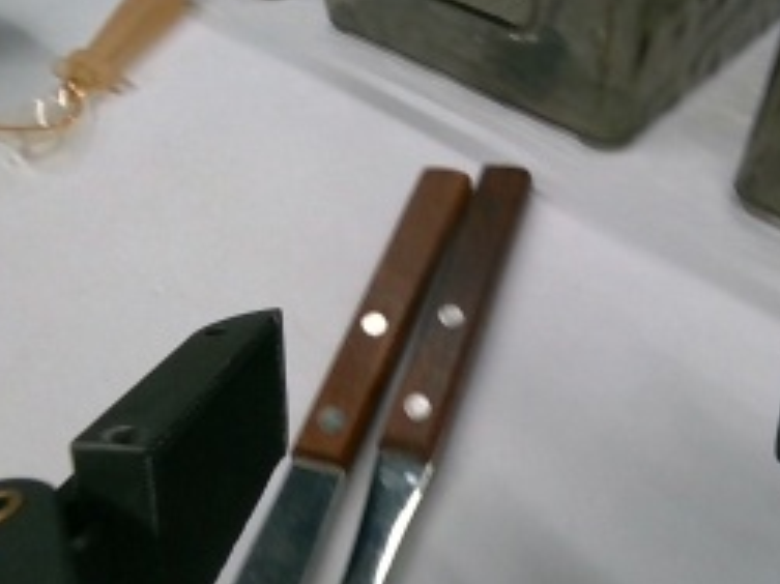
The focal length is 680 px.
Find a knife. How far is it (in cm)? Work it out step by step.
Pixel: (371, 343)
Opposite edges: (312, 414), (363, 436)
Size in pixels = √((363 - 312)² + (436 - 414)²) = 56 px
True size ≈ 1.3 cm
Distance = focal length · true size / size in pixels = 680 · 1.3 / 56 = 15.8 cm
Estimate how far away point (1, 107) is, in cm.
26.3
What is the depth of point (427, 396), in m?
0.153
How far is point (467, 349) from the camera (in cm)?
16.2
